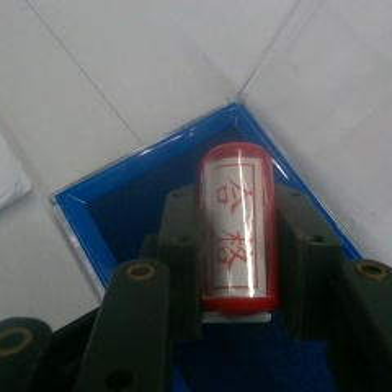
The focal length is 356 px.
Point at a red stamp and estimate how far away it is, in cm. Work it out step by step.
Pixel: (236, 229)
Edges: (236, 142), (240, 315)
Span in pixels = √((240 − 236)² + (315 − 142)²) = 173 px
Physical span ≈ 4.4 cm
Distance from the camera = focal length × physical span ÷ span in pixels = 356 × 4.4 ÷ 173 = 9.1 cm
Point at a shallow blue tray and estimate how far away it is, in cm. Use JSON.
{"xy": [126, 203], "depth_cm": 13.0}
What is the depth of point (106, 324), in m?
0.056
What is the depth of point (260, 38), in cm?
18.4
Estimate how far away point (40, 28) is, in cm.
17.7
